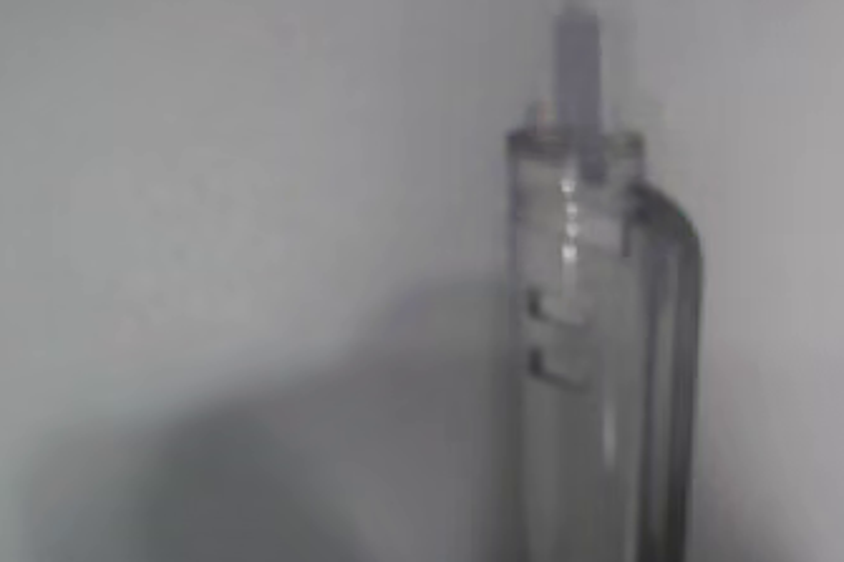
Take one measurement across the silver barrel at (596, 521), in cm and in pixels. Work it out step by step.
Physical span ≈ 1.5 cm
Endpoints: (522, 521), (689, 521)
Apparent span = 689 - 522 = 167 px
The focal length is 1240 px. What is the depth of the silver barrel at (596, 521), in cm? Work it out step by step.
Distance from the camera = focal length · physical span / apparent span = 1240 · 1.5 / 167 = 11.1 cm
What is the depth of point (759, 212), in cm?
10.2
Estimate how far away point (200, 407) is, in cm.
10.7
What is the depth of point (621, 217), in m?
0.096
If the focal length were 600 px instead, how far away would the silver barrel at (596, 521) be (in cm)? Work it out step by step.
Distance from the camera = focal length · physical span / apparent span = 600 · 1.5 / 167 = 5.4 cm
